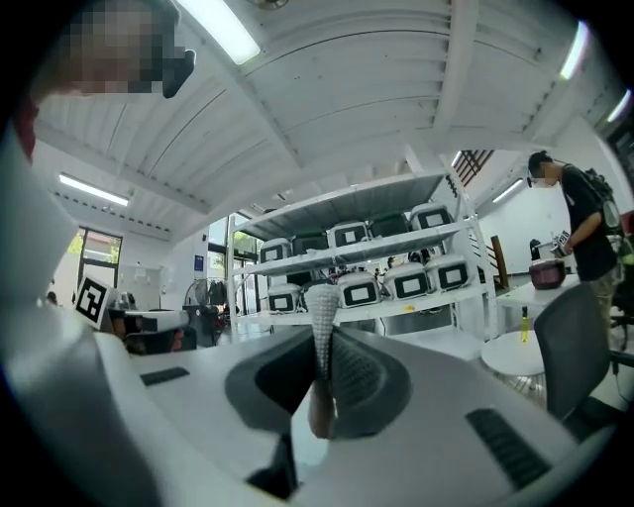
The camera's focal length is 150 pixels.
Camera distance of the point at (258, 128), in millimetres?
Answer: 1292 mm.
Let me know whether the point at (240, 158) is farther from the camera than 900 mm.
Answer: Yes.
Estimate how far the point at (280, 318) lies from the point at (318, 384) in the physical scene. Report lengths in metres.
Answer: 1.044 m.
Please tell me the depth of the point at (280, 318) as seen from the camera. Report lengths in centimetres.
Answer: 101.0 cm.
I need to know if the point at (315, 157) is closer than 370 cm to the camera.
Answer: Yes.
